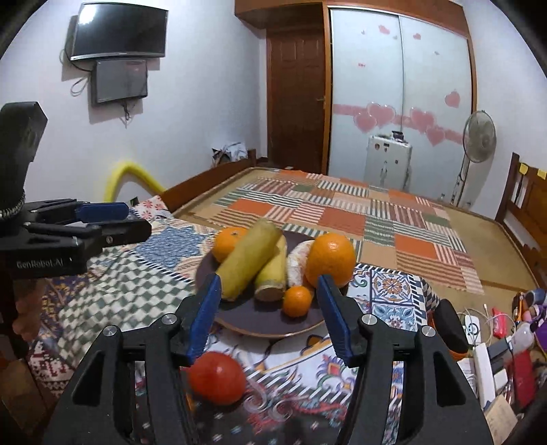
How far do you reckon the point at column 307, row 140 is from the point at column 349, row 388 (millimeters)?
Just about 2757 mm.
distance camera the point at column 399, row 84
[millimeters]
Roughly 1313 mm.
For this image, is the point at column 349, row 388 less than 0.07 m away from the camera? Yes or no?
No
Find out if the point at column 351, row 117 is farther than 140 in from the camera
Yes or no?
No
